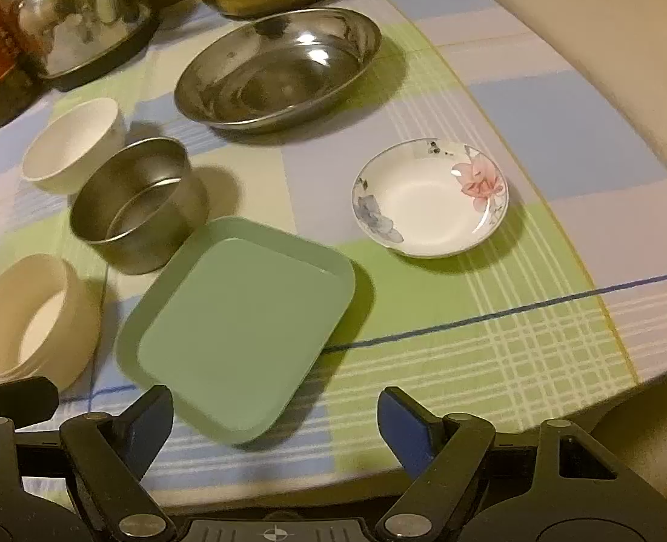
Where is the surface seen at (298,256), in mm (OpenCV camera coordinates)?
(-23, -10, 304)

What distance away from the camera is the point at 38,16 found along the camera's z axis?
1.610ft

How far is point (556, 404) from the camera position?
21.6cm

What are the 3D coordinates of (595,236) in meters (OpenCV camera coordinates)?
(0.177, -0.024, 0.266)

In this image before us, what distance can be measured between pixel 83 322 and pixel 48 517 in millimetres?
284

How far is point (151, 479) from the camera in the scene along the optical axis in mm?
239

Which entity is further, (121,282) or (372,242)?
(121,282)

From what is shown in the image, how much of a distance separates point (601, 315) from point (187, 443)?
0.26 m

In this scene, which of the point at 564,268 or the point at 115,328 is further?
the point at 115,328

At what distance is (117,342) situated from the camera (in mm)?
285

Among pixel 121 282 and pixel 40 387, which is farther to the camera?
pixel 121 282

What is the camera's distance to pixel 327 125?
1.255ft

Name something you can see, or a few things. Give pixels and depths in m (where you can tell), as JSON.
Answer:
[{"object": "steel bowl", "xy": [139, 208]}, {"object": "small flowered dish", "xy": [429, 197], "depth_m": 0.312}, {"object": "cream bowl", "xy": [39, 327]}, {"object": "green square plate", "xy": [239, 327], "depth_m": 0.285}, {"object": "wide steel dish", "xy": [278, 69], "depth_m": 0.448}, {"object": "white bowl", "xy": [72, 151]}]

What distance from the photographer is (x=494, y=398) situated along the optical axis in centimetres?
22.7

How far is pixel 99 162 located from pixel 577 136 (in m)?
0.42

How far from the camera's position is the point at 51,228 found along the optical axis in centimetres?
40.6

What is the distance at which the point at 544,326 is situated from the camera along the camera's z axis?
24.2 cm

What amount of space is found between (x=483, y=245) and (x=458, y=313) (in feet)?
0.17
